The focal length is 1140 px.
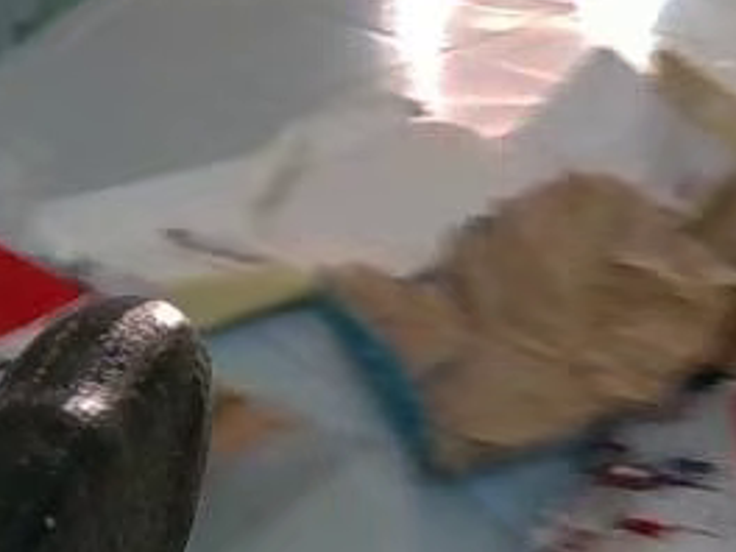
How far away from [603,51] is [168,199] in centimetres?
16.4

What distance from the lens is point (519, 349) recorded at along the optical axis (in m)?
0.26

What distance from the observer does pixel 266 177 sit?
16.23 inches

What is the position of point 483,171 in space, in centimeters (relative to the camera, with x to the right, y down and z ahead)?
(4.0, -3.6, 38.6)

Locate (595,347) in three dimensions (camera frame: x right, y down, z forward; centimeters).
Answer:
(5.1, 1.6, 25.1)

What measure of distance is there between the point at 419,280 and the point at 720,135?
114 mm

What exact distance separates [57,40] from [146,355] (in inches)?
24.22

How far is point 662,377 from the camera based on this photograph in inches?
9.27

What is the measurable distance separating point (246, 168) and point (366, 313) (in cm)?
14.1

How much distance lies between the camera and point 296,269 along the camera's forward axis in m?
0.33

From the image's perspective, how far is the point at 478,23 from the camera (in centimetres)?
65.5

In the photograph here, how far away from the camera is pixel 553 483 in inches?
9.73

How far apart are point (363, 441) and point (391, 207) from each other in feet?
0.40

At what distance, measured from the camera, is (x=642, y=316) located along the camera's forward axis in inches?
10.13

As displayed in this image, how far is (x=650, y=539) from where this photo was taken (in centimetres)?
22.2

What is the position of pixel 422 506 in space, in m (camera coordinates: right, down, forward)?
(0.012, 0.050, 0.246)

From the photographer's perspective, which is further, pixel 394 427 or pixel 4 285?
pixel 4 285

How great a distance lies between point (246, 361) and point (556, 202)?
0.10 meters

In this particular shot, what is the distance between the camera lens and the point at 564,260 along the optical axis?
11.51 inches

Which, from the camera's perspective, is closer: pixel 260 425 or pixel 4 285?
pixel 260 425

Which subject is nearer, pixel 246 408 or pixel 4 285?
pixel 246 408
